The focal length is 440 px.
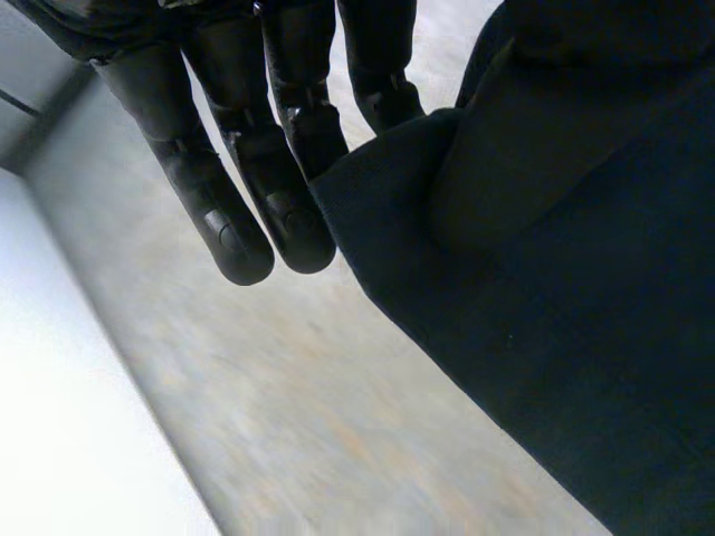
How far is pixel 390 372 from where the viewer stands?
0.582m

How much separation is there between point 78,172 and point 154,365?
614 millimetres

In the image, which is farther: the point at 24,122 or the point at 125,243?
the point at 24,122

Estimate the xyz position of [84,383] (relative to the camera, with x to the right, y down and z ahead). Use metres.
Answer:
(-0.430, 0.175, 0.681)

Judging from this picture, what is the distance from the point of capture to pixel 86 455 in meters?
0.577

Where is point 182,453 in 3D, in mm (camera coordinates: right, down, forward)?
(-275, 285, 681)

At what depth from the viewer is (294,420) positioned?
618 millimetres

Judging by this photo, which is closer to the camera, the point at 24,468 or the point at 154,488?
the point at 24,468

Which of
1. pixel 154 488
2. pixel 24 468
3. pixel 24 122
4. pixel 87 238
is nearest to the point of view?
pixel 24 468

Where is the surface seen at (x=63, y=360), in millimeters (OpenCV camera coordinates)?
(-469, 140, 690)

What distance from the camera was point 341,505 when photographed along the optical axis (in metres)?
0.553

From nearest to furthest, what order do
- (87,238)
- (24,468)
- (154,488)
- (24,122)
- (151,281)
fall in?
(24,468)
(154,488)
(151,281)
(87,238)
(24,122)

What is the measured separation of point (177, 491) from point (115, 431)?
12.8 cm

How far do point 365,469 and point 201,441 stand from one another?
278 millimetres

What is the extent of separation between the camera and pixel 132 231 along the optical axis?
2.993ft

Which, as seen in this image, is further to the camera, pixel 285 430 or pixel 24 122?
pixel 24 122

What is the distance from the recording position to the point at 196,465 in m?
0.663

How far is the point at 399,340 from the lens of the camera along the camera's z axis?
591mm

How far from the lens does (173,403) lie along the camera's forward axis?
721 millimetres

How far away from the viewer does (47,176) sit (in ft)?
3.726

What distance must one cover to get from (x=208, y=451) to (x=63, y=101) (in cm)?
108.9

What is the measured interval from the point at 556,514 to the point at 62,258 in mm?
1041

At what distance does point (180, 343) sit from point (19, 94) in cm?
89.0
